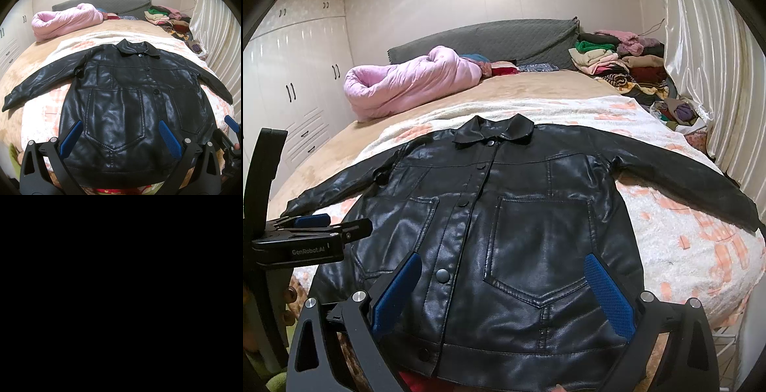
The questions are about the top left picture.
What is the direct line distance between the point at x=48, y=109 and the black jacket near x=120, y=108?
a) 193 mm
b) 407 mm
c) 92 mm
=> a
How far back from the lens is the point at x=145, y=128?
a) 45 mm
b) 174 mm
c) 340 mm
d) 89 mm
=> b
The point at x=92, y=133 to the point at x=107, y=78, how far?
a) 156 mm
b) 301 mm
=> a
